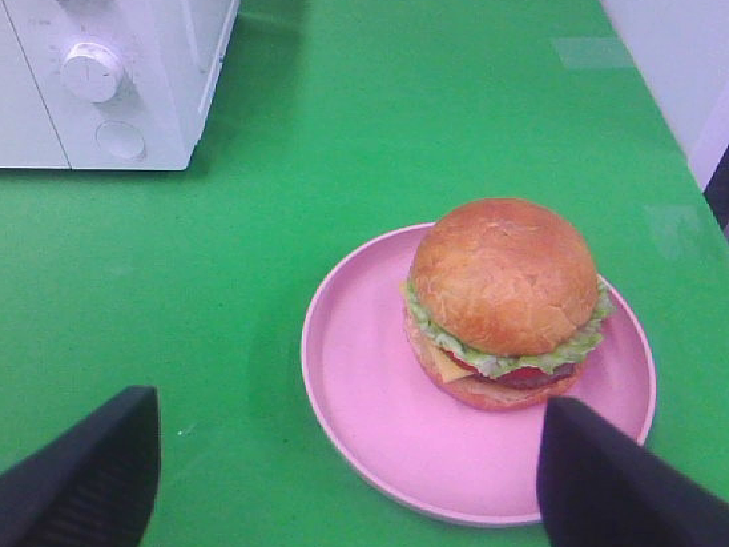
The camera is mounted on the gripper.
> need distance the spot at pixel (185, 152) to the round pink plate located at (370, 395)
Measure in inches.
9.7 in
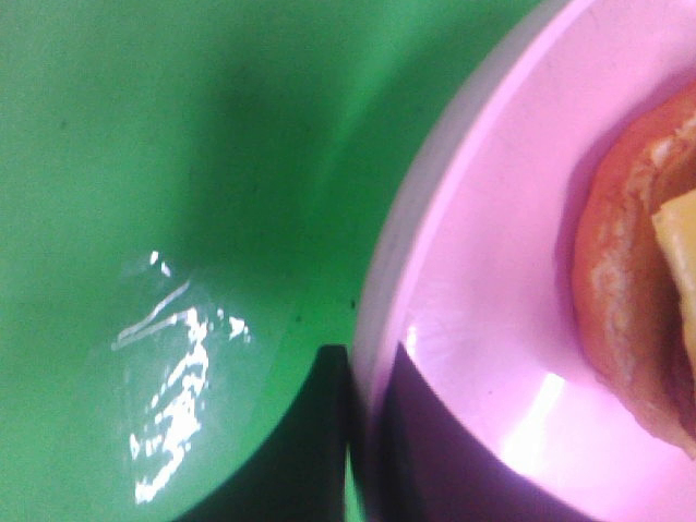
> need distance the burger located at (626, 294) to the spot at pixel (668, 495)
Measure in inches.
2.8 in
